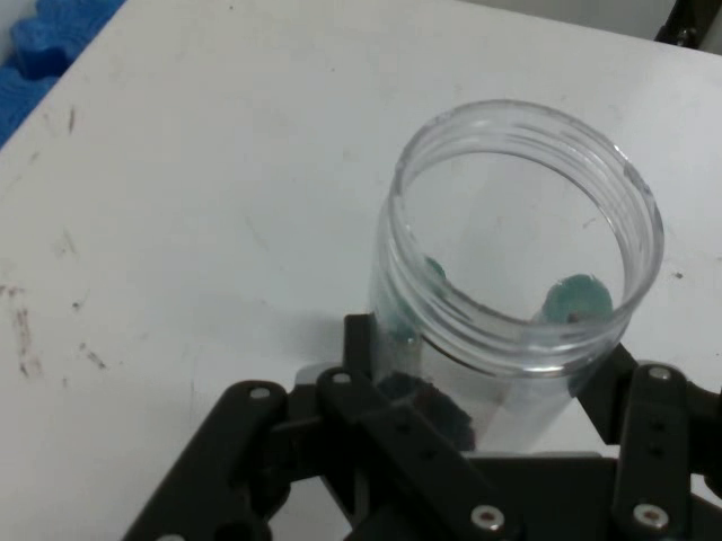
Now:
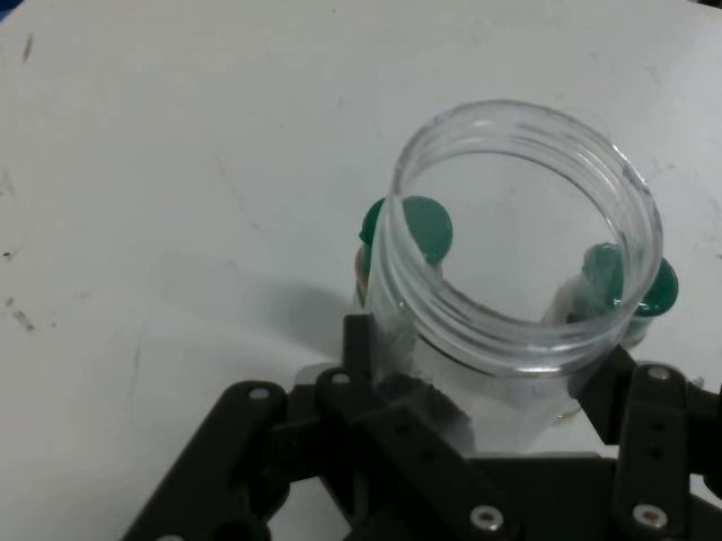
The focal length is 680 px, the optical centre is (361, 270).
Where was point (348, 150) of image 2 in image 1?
[352, 196]
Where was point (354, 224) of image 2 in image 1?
[362, 262]
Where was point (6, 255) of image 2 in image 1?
[74, 305]
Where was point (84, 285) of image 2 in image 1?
[142, 328]
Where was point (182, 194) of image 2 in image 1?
[215, 244]
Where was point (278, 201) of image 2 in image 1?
[296, 245]
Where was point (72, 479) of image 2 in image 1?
[149, 488]
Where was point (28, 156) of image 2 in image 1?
[83, 217]
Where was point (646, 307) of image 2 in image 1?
hidden
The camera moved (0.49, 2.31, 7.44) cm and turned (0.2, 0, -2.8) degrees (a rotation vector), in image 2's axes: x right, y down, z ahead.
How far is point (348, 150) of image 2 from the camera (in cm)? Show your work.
Same point in image 1: (352, 196)
Lens distortion: small
Without the rotation = (352, 196) rotated by (-0.2, 0, 2.8) degrees = (356, 198)
Disparity in y = 198 - 150 = 48 px
Pixels from centre = 198 - 270 = -72 px
Depth = (focal length * move down - pixels from centre * move ahead) / disparity = (680 * 2.31 - (-72) * 7.44) / 48 = (1570.8 - (-535.68)) / 48 = 2106.48 / 48 = 43.9 cm
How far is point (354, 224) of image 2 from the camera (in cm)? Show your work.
Same point in image 1: (362, 262)
Lens distortion: small
Without the rotation = (362, 262) rotated by (-0.2, 0, 2.8) degrees = (362, 264)
Disparity in y = 264 - 224 = 40 px
Pixels from centre = 264 - 270 = -6 px
Depth = (focal length * move down - pixels from centre * move ahead) / disparity = (680 * 2.31 - (-6) * 7.44) / 40 = (1570.8 - (-44.64)) / 40 = 1615.44 / 40 = 40.4 cm
